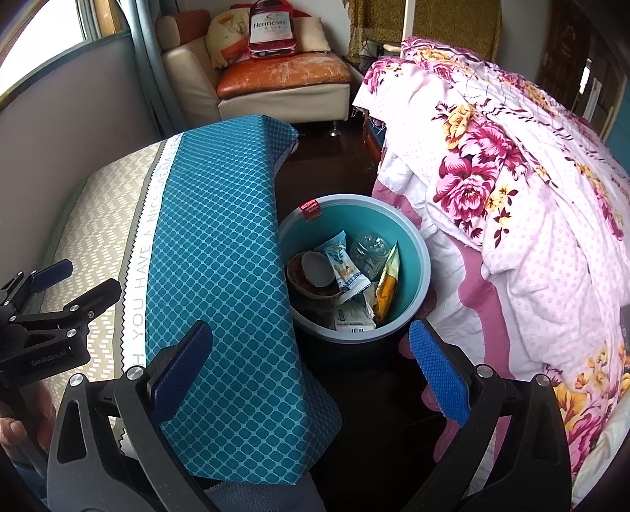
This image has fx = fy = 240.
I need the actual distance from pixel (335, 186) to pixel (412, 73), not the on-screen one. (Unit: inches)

I get 26.6in.

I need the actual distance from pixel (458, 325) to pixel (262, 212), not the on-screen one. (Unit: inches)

I get 15.0in.

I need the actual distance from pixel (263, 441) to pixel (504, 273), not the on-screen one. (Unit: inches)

I get 13.8in.

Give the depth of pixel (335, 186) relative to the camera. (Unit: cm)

Estimated at 108.9cm.

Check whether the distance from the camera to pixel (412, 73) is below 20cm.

no

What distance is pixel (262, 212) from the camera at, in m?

Depth: 0.309m.

